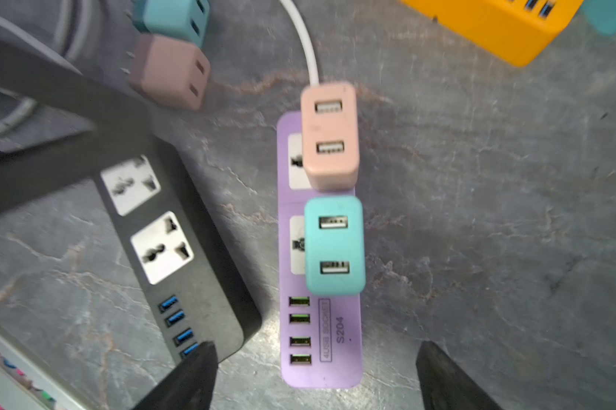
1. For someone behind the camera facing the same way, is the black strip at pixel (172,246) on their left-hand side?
yes
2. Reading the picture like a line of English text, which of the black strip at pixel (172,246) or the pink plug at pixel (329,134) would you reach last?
the pink plug
